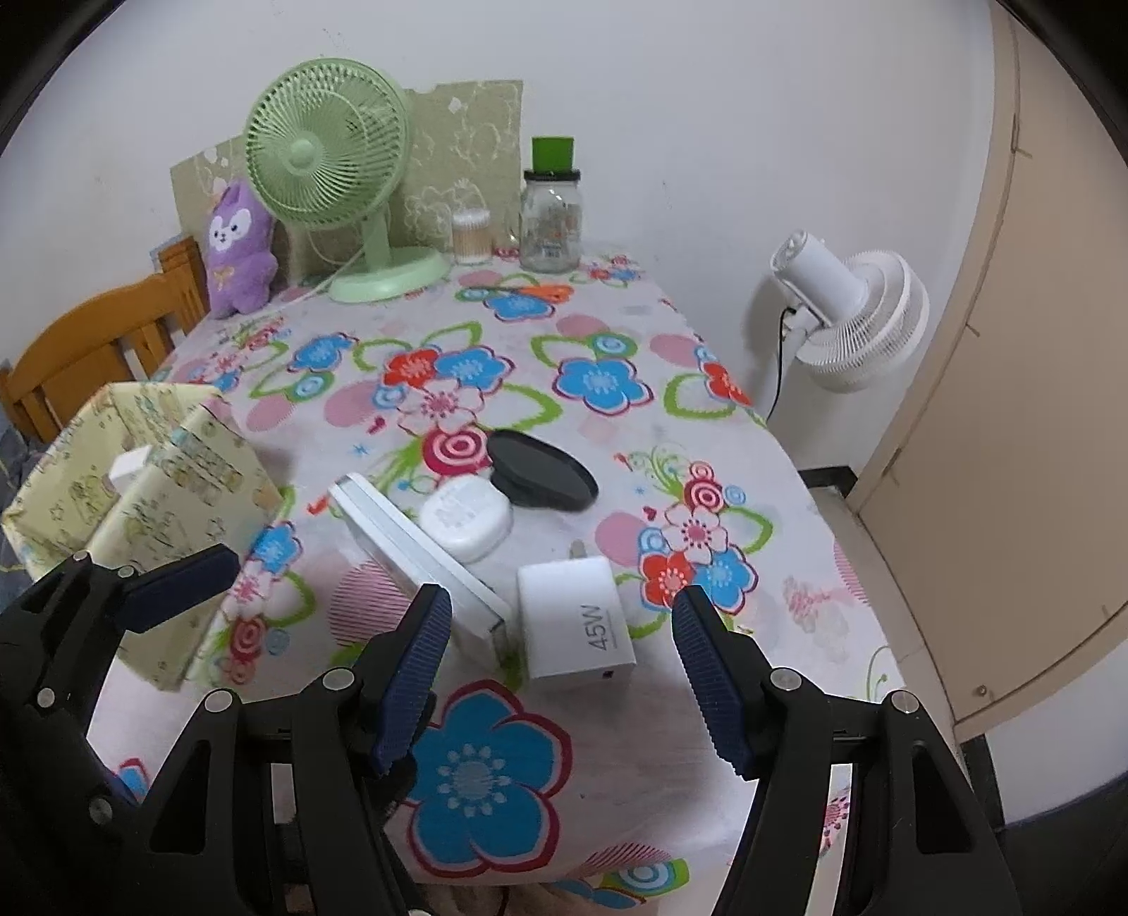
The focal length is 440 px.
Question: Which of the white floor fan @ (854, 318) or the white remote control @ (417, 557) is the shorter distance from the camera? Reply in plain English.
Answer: Of the white floor fan @ (854, 318) and the white remote control @ (417, 557), the camera is closer to the white remote control.

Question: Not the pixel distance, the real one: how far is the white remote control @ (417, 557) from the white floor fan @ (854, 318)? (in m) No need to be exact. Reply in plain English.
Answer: The distance separating the white remote control @ (417, 557) and the white floor fan @ (854, 318) is roughly 0.72 m.

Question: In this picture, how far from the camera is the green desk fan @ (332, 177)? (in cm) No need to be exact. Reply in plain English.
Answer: The estimated depth of the green desk fan @ (332, 177) from the camera is 33 cm.

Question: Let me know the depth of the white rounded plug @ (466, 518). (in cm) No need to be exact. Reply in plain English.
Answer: Along the camera's viewing axis, the white rounded plug @ (466, 518) is 23 cm out.

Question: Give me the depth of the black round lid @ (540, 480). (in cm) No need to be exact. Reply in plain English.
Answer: The distance between the lens and the black round lid @ (540, 480) is 24 cm.

